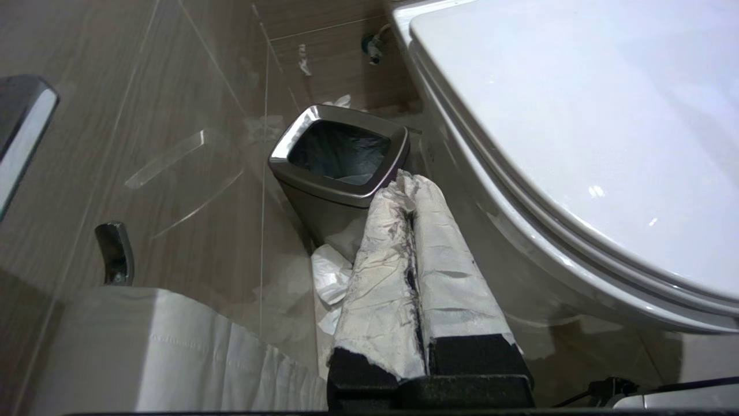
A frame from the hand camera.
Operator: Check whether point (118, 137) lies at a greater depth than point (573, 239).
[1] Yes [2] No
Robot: [2] No
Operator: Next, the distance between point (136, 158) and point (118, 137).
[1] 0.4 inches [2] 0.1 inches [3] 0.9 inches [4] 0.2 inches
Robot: [3] 0.9 inches
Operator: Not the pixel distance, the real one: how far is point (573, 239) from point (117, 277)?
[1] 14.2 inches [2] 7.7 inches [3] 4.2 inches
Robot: [1] 14.2 inches
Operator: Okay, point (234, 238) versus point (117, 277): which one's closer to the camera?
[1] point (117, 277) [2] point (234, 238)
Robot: [1] point (117, 277)
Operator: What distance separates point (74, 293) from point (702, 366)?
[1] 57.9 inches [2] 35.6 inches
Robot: [2] 35.6 inches
